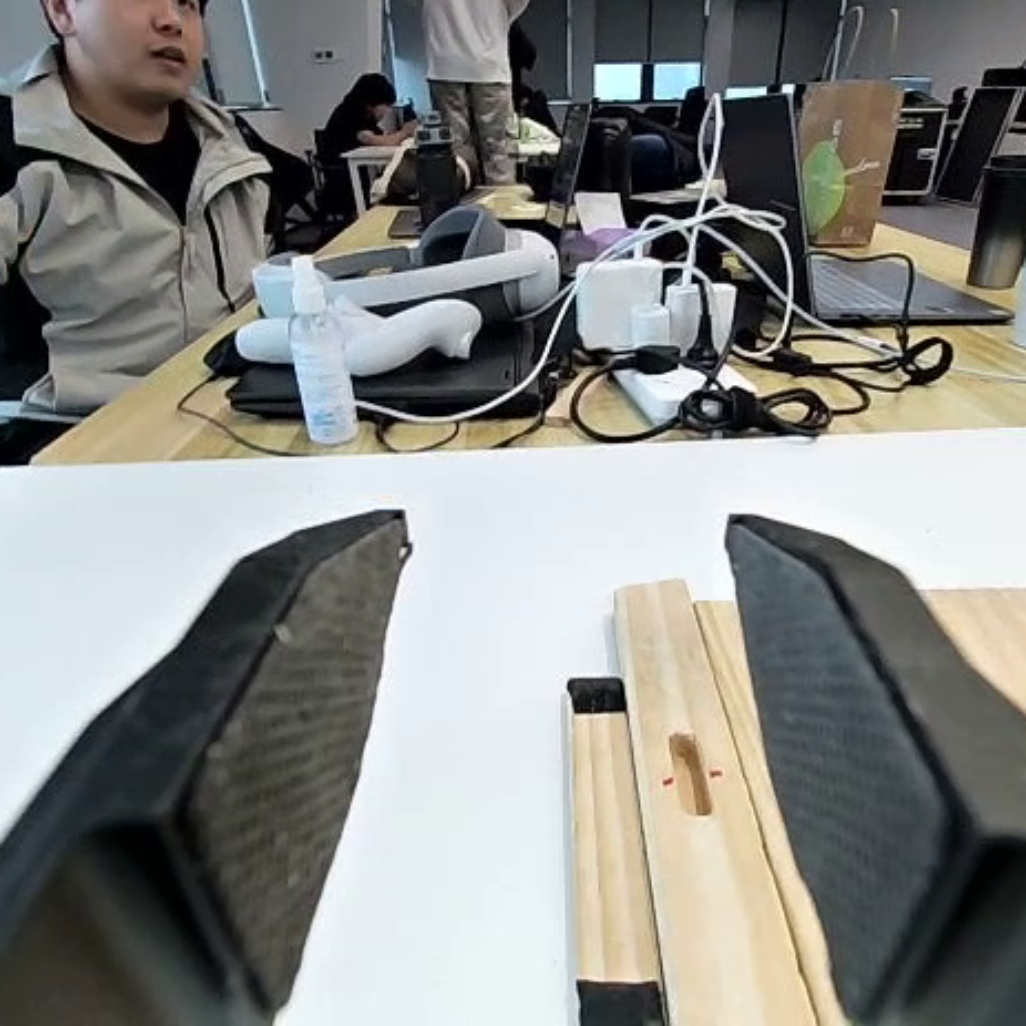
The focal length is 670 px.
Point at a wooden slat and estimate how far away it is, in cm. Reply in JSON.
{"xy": [727, 942], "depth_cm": 18.0}
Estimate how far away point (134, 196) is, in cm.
86.3
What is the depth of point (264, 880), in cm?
6.1
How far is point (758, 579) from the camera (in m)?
0.089
